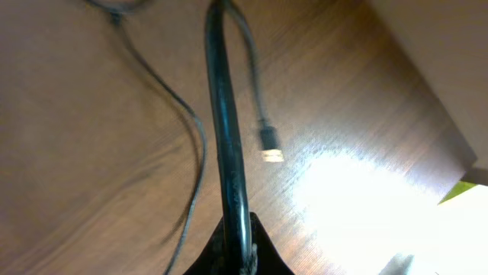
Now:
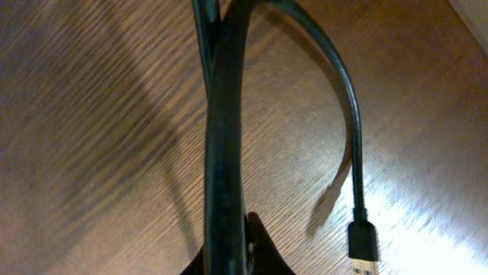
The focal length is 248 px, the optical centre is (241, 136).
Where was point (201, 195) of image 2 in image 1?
[294, 75]
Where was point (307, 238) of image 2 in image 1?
[333, 100]
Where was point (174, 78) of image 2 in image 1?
[287, 28]
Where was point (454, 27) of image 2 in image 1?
[383, 23]
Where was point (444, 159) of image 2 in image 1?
[382, 72]
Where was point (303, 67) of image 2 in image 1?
[332, 30]
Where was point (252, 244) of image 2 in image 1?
on the gripper
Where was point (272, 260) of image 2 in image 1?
on the gripper
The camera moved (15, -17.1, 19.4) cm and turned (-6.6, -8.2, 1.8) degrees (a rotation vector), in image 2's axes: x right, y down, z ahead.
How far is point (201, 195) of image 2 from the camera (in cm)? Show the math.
Same point in image 1: (294, 75)
Lens distortion: small
Corrected for the turn = (294, 75) rotated by (6.6, 8.2, -1.8) degrees = (333, 38)
Shift in y = 38 - 195 = -157 px
Pixels from centre = 38 - 136 = -98 px
Depth = (focal length * move down - pixels from centre * move ahead) / shift = (248 * (-17.1) - (-98) * 19.4) / (-157) = (-4240.8 - (-1901.2)) / (-157) = -2339.6 / (-157) = 14.9 cm
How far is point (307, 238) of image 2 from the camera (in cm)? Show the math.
Same point in image 1: (333, 100)
Lens distortion: small
Corrected for the turn = (333, 100) rotated by (6.6, 8.2, -1.8) degrees = (377, 63)
Shift in y = 63 - 238 = -175 px
Pixels from centre = 63 - 136 = -73 px
Depth = (focal length * move down - pixels from centre * move ahead) / shift = (248 * (-17.1) - (-73) * 19.4) / (-175) = (-4240.8 - (-1416.2)) / (-175) = -2824.6 / (-175) = 16.1 cm
